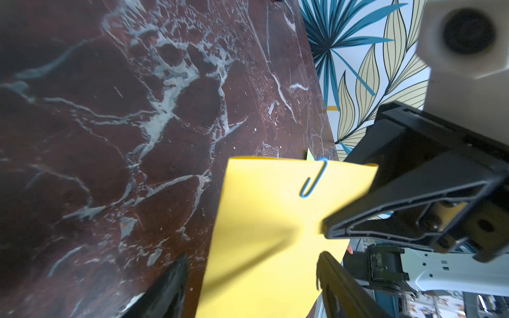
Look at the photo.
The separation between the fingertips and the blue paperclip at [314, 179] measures 5.1 cm.
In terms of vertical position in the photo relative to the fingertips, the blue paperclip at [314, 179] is further up.
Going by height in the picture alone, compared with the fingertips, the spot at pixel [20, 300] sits lower.
